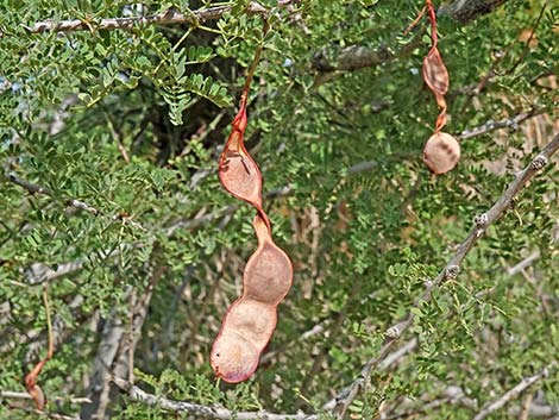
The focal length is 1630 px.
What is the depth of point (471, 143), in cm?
77.5
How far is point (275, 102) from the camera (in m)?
0.750
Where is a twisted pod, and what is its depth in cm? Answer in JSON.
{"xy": [259, 268], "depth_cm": 55.9}
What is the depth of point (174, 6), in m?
0.550
